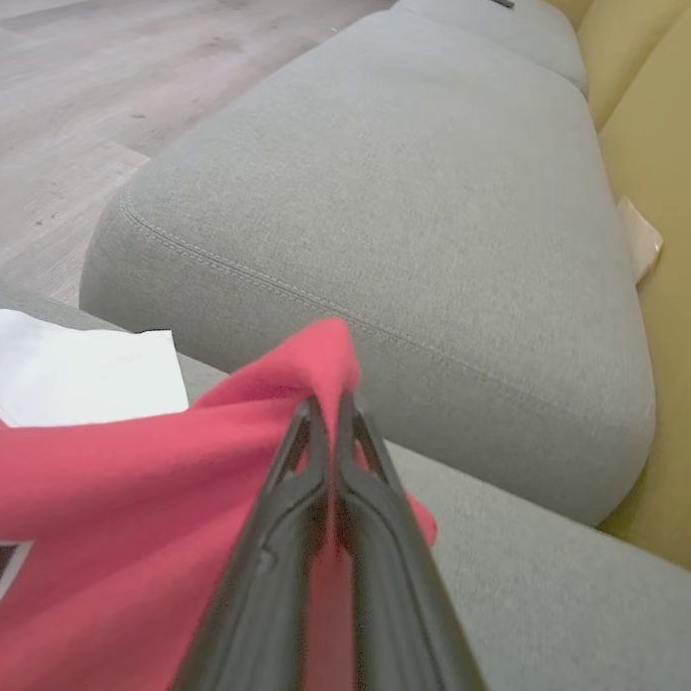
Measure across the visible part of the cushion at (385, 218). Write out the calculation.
Real size ≈ 50.7 cm
Opposite edges: (187, 134), (641, 326)
Size in the image = sqrt((641 - 187)^2 + (326 - 134)^2) = 493 px
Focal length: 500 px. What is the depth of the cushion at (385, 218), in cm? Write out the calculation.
Depth = focal length * real size / size in the image = 500 * 50.7 / 493 = 51.4 cm
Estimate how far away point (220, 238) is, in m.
0.423
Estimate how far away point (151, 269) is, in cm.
42.7
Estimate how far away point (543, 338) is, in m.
0.437
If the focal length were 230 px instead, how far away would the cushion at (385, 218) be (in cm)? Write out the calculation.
Depth = focal length * real size / size in the image = 230 * 50.7 / 493 = 23.7 cm
